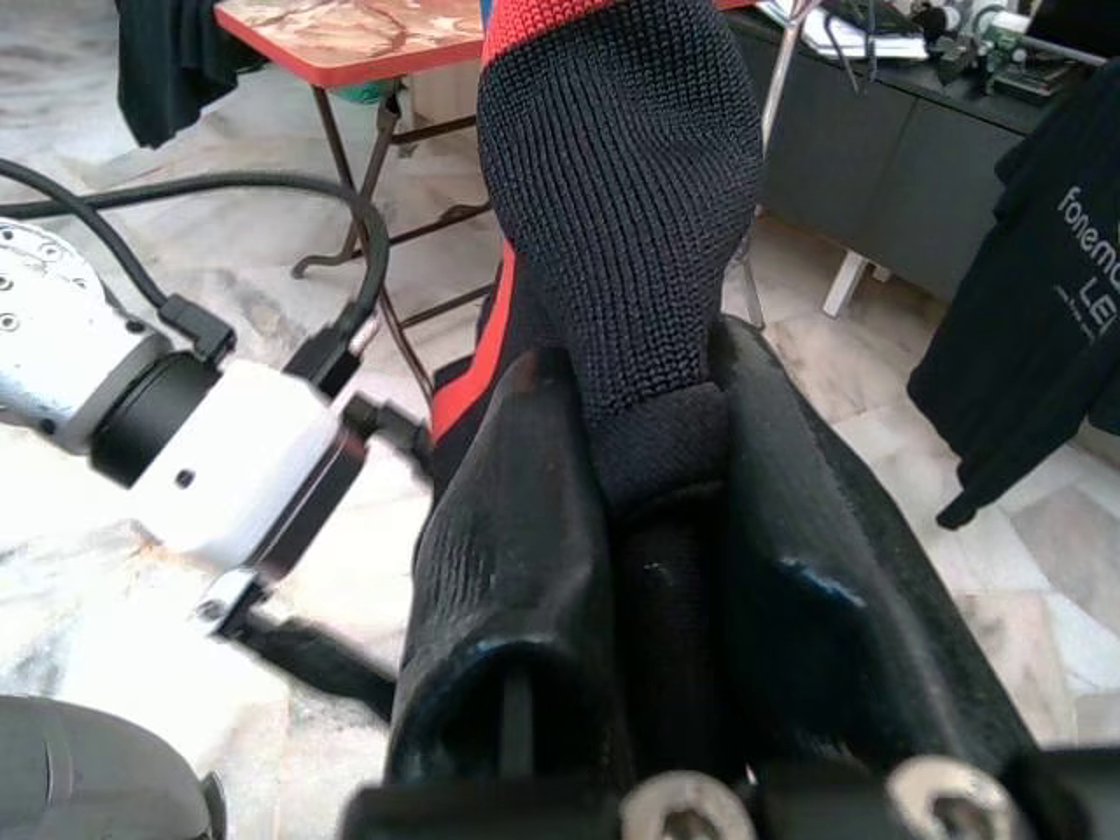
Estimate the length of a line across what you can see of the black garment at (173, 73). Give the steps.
Real size ≈ 14.0 cm
Edges: (119, 73), (235, 73)
Size in the image = 235 − 119 = 116 px
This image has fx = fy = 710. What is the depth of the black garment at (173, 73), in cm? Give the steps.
Distance = focal length × real size ÷ size in the image = 710 × 14.0 ÷ 116 = 85.7 cm
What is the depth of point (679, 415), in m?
0.065
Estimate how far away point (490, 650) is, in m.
0.066
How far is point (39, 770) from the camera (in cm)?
27.2
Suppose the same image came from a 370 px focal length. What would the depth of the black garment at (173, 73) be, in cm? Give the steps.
Distance = focal length × real size ÷ size in the image = 370 × 14.0 ÷ 116 = 44.7 cm
